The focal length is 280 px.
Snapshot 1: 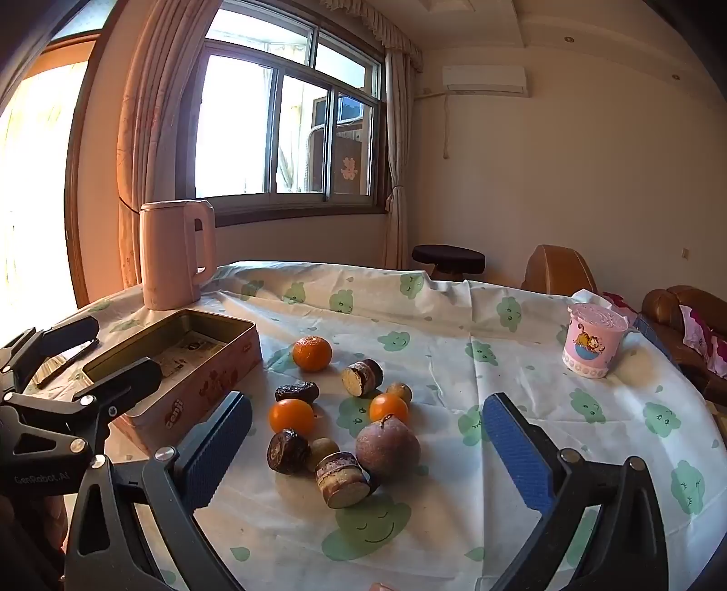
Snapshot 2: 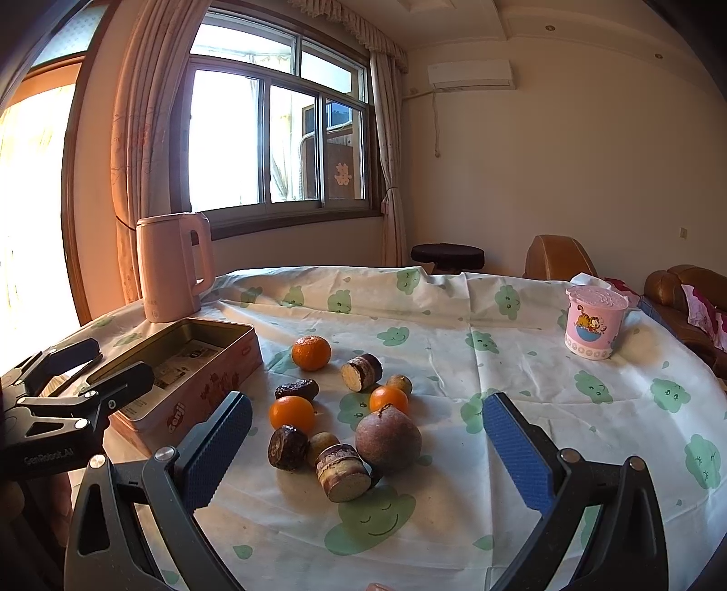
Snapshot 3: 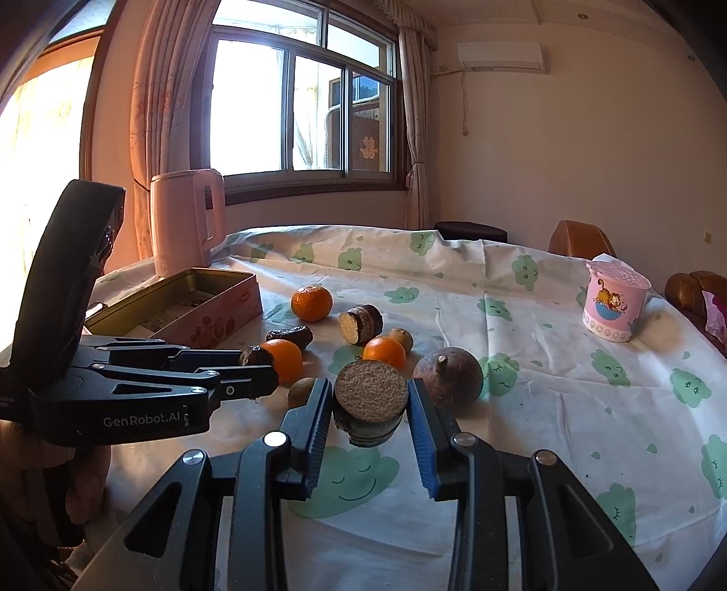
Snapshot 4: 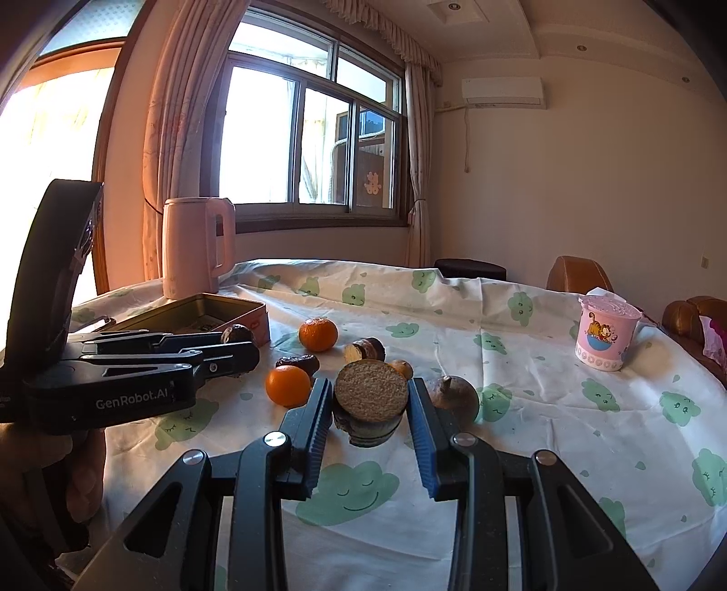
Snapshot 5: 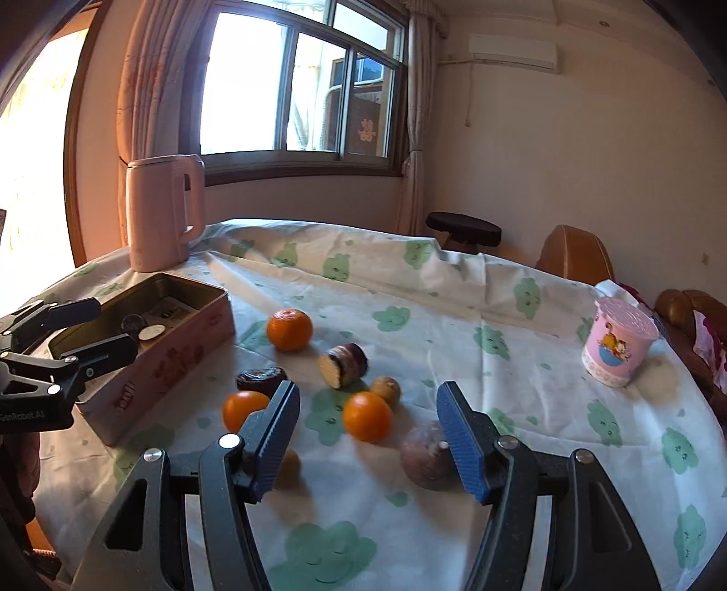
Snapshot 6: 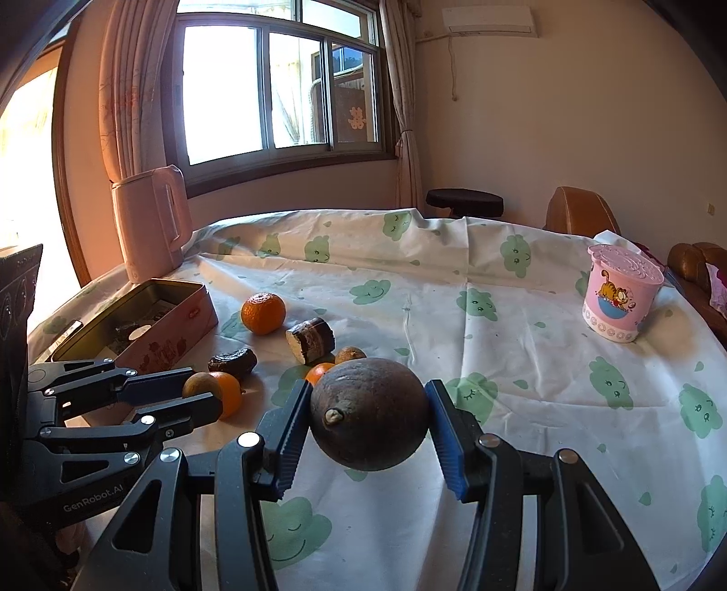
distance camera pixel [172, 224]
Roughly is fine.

434 millimetres

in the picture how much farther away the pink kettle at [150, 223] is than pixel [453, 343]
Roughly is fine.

152 millimetres

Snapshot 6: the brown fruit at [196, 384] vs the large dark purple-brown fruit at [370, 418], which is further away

The brown fruit

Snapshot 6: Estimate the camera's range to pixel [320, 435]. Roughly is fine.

94 millimetres

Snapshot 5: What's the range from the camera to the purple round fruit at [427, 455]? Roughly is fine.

141 millimetres

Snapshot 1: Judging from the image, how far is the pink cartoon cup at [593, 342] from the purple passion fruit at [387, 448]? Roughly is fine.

316 millimetres

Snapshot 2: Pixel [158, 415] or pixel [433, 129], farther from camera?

Pixel [433, 129]

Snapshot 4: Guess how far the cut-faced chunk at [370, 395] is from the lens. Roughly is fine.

107 millimetres

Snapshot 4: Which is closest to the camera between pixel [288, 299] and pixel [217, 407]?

Pixel [217, 407]

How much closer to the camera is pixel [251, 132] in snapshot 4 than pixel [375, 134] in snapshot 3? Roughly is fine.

802 millimetres

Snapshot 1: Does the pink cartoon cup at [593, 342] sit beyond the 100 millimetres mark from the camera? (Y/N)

Y

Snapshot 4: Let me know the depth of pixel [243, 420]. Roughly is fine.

199 millimetres

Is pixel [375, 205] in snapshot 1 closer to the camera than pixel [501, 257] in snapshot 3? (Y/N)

N

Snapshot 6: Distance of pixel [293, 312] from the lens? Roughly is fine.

295 millimetres

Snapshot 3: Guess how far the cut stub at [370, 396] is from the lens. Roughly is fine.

107 millimetres

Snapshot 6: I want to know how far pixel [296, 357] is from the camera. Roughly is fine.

230 millimetres

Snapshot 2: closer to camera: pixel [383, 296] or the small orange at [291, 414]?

The small orange at [291, 414]

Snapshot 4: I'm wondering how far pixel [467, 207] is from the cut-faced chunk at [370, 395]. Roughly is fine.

2629 millimetres

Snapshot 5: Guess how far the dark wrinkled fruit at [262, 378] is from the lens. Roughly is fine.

196 millimetres

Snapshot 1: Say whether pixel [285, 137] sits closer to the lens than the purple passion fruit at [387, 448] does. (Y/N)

N

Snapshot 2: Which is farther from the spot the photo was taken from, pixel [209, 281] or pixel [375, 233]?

Pixel [375, 233]

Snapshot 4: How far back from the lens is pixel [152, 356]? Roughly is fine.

105 millimetres

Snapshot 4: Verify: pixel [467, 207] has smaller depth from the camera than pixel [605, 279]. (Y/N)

N

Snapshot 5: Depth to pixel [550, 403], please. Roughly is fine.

220 millimetres

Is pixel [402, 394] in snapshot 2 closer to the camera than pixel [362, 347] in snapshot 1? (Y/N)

Y

